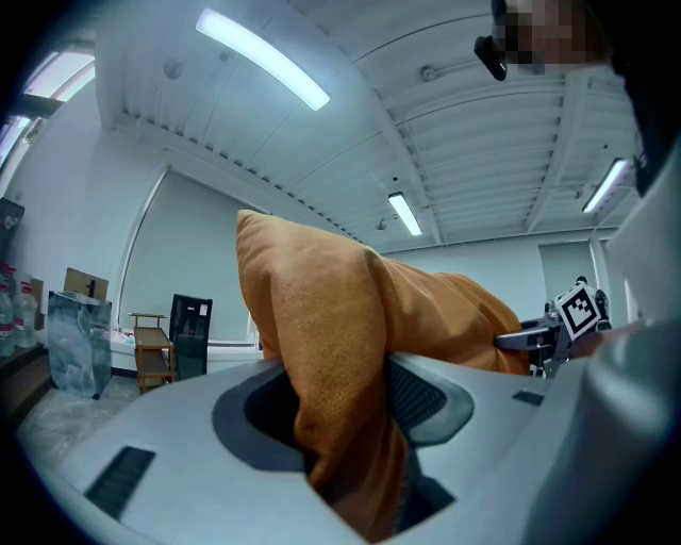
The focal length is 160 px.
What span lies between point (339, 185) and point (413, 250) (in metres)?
2.492

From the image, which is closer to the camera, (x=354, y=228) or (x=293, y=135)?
(x=293, y=135)

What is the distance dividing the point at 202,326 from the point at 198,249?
1112 mm

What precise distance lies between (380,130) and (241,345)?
3.302m

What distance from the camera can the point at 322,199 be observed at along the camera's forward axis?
261.6 cm

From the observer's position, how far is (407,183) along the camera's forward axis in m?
1.992

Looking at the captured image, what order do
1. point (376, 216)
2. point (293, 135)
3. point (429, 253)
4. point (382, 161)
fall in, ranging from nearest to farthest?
point (293, 135) → point (382, 161) → point (376, 216) → point (429, 253)

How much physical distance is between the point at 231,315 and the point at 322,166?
8.052ft

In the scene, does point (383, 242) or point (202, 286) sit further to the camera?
point (383, 242)

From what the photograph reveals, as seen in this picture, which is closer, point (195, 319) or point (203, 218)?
point (195, 319)

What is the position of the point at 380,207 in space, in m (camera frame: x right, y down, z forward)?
(0.698, -1.189, 2.643)

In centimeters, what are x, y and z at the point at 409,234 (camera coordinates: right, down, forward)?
(157.4, -92.0, 345.9)

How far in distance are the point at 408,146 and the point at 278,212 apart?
2209mm

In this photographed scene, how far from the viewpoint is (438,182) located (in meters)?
1.864

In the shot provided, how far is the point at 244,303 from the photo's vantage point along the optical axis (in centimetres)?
219.5

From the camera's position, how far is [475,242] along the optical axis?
2.890m

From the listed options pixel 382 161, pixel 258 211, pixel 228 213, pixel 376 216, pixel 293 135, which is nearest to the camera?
pixel 293 135

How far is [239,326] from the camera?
83.22 inches

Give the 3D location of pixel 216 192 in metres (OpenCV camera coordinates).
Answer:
(-1.851, -1.234, 1.882)

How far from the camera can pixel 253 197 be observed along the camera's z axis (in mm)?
2223

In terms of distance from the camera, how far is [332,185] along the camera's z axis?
2.259m

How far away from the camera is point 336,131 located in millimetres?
1377

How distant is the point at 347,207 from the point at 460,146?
6.396ft
